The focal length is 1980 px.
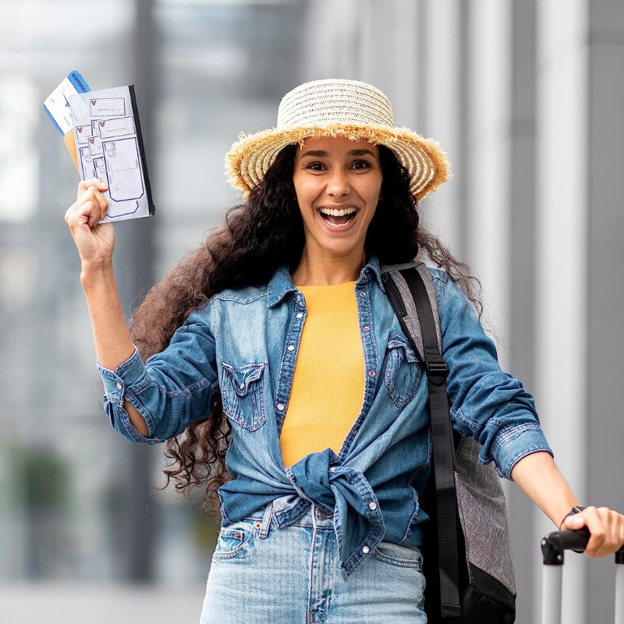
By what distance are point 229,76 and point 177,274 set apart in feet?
36.4

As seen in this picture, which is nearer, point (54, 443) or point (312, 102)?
point (312, 102)

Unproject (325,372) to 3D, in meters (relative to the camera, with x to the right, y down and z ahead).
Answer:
(0.03, 0.14, 4.67)

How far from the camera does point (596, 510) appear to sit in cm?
368

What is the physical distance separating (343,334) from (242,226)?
72 centimetres

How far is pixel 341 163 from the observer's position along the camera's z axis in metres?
4.88

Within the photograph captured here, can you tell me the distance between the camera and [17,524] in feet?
53.2

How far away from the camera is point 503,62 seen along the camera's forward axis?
9031 mm

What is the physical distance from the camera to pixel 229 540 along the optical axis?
461 centimetres

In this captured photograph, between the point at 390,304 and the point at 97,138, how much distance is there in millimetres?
840

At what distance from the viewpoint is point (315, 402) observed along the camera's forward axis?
4613 mm

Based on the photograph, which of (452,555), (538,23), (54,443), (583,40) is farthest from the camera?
(54,443)

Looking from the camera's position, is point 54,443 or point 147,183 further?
point 54,443

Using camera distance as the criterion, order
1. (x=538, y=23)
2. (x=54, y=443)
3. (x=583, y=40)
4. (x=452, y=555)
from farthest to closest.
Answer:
(x=54, y=443) > (x=538, y=23) > (x=583, y=40) > (x=452, y=555)

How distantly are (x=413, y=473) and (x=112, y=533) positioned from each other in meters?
11.6

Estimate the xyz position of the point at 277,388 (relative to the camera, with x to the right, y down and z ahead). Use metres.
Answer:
(-0.08, 0.18, 4.66)

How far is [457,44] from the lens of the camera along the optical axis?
11.5 meters

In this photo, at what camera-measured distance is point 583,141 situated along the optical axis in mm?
6598

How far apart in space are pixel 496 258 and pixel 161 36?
7.73 meters

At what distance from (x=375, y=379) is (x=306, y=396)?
0.18 m

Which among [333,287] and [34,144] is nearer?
[333,287]

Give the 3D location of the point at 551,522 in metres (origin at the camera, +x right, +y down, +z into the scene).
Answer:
(0.87, 0.77, 7.24)

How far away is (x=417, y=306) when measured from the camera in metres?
4.81
